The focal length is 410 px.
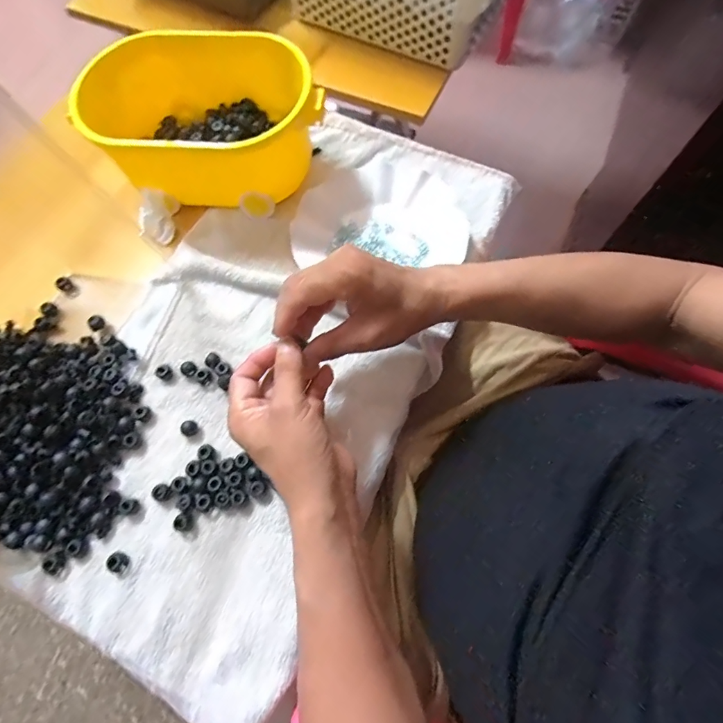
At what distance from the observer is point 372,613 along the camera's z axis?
0.913 feet

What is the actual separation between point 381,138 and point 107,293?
14.78 inches

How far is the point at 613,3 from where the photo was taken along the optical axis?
4.171ft

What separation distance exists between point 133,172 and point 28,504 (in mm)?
326

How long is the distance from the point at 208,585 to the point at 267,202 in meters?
0.38

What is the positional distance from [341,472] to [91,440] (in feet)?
0.79

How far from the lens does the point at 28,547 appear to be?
33.9cm

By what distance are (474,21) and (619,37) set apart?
1283 millimetres

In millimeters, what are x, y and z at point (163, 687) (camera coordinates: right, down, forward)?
(-151, 249, 313)

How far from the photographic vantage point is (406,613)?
35.9 cm

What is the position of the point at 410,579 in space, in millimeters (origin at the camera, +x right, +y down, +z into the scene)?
(44, 198, 372)

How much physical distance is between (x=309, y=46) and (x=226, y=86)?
215mm

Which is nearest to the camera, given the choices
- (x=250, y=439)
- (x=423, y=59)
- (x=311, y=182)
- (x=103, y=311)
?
(x=250, y=439)

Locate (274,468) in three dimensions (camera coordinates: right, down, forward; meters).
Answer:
(-0.060, 0.073, 0.281)

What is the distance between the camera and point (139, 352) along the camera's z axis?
0.41 meters

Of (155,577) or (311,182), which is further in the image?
(311,182)

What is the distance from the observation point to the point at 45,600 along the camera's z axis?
33.8 centimetres

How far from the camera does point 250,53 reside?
43.7 cm

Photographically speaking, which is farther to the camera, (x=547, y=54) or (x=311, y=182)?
(x=547, y=54)

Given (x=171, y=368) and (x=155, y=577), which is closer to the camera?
(x=155, y=577)

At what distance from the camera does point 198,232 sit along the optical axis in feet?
1.50

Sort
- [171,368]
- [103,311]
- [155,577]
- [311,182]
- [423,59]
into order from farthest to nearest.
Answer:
1. [423,59]
2. [311,182]
3. [103,311]
4. [171,368]
5. [155,577]

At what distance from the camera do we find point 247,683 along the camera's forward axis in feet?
1.02
